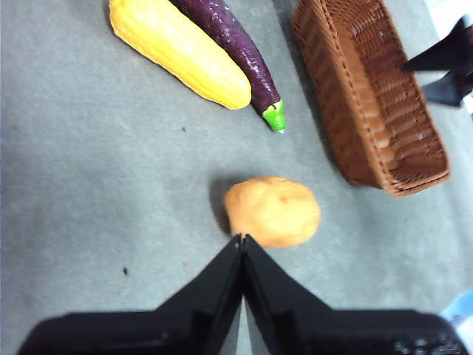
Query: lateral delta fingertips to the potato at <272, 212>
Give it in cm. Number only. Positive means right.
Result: 2.3
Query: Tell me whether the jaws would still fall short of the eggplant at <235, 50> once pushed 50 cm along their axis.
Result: No.
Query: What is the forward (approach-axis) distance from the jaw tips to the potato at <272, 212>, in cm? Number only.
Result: 10.5
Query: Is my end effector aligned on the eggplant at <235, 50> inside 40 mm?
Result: No.
